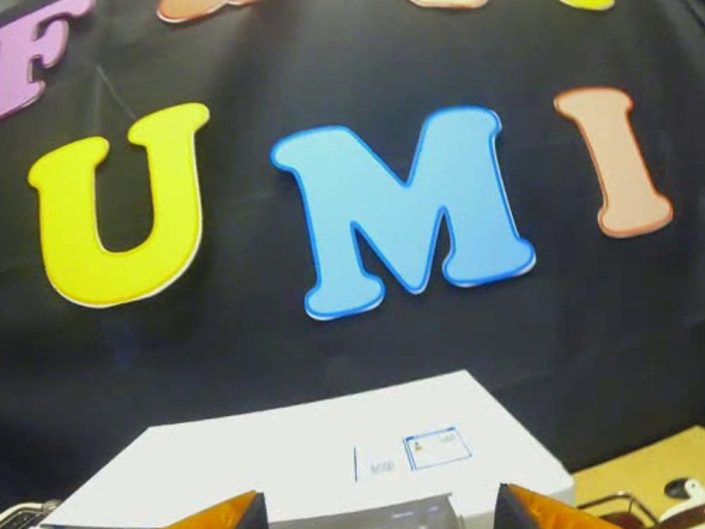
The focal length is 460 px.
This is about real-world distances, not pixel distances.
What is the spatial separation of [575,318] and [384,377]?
302 mm

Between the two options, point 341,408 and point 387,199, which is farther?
point 387,199

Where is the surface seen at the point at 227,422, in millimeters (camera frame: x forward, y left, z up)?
(493, 151, -210)

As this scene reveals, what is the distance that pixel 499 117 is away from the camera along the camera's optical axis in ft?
2.075

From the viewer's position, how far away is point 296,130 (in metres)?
0.613

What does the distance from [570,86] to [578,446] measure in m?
0.666

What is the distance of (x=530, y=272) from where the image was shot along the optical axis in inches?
24.05

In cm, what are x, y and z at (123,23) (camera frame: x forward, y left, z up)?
(61.7, 40.7, 49.8)

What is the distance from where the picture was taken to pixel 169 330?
57.9 cm

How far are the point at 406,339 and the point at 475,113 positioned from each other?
15.47 inches

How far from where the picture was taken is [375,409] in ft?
1.481

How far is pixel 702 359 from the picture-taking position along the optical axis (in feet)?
1.962

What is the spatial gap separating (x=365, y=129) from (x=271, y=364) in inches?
15.48

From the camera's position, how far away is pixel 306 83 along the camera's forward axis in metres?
0.620

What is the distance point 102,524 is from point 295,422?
244 mm

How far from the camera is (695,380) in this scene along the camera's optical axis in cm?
59.5

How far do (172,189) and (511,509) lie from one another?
23.63 inches

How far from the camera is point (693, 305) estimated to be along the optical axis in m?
0.609

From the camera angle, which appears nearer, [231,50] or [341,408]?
[341,408]

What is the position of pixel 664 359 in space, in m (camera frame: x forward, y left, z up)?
(0.600, -0.515, -0.164)
